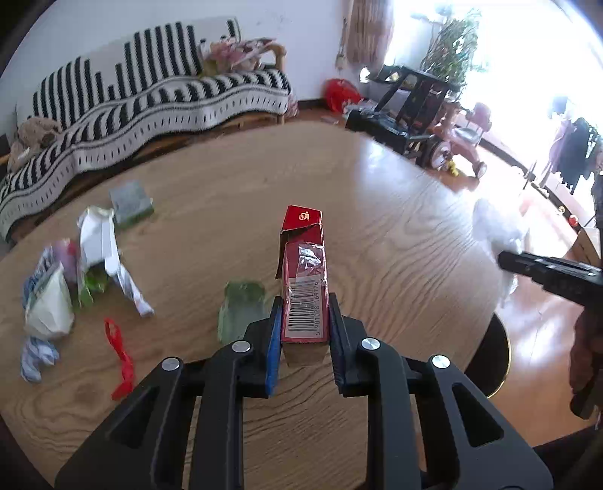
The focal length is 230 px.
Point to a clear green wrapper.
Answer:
[241,305]

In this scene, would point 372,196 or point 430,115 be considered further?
point 430,115

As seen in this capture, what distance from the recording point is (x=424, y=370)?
64 mm

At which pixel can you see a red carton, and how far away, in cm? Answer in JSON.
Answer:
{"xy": [303, 279], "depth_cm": 11.6}

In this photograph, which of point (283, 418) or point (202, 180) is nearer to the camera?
point (283, 418)

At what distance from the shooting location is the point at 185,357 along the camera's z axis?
15.7cm

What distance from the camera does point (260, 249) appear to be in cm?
23.9

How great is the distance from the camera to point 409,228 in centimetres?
27.8

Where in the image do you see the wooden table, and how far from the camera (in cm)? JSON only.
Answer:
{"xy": [377, 211], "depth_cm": 29.4}

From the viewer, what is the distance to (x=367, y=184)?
0.33 m

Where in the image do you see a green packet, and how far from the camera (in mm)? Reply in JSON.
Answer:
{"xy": [130, 204], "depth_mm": 258}

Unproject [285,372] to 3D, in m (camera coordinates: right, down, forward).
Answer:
(-0.013, 0.098, 0.159)

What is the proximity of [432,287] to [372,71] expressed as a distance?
2514 millimetres

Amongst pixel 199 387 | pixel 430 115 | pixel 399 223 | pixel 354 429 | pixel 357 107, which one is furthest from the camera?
pixel 357 107

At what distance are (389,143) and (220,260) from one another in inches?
43.59

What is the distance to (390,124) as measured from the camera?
110.1cm

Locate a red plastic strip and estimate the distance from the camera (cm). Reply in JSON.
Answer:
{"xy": [127, 372], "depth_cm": 13.5}

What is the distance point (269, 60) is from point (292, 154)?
1.11 m

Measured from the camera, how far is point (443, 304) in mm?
205

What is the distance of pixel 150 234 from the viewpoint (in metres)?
0.24

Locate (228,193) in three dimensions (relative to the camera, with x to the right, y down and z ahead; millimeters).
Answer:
(-101, -71, 301)

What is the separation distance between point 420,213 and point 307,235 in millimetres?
236
